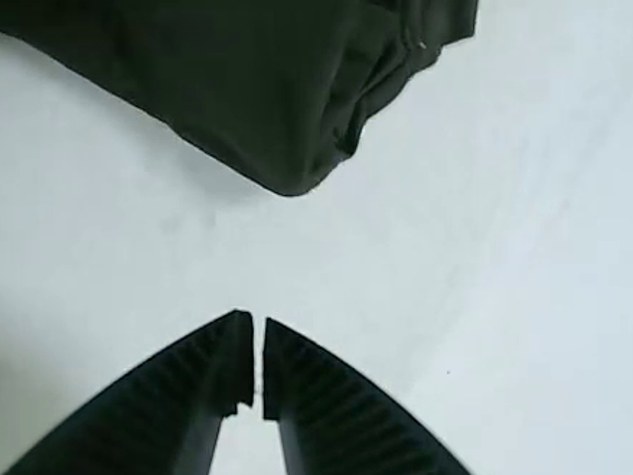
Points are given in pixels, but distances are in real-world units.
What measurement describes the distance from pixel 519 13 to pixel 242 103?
0.109 meters

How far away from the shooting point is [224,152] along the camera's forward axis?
229 mm

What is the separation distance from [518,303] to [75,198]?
0.174 meters

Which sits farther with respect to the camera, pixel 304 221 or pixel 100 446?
pixel 304 221

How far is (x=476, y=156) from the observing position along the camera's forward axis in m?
0.250

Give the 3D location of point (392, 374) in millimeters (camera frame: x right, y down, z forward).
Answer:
(30, 54, 257)

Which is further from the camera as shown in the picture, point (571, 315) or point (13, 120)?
point (571, 315)

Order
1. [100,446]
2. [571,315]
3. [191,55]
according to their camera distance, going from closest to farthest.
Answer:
1. [100,446]
2. [191,55]
3. [571,315]

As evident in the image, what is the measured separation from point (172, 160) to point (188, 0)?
0.054 m

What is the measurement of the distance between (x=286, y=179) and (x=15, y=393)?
0.415ft

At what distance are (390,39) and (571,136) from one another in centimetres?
8.1

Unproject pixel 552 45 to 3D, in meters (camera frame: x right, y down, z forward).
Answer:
(0.088, -0.072, 0.249)

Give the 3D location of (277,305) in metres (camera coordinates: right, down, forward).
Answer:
(-0.015, 0.026, 0.246)

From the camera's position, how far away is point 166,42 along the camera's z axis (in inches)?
8.50

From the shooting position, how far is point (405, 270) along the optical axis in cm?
25.2

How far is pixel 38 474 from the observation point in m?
0.085

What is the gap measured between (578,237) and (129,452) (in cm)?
21.7

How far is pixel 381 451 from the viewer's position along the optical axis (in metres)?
0.093

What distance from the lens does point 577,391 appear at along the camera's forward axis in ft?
0.891

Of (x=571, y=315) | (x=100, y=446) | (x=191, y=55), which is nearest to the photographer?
(x=100, y=446)

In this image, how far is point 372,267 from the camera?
0.820 ft

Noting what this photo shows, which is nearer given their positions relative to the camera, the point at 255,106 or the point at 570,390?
the point at 255,106

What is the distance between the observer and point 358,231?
247mm
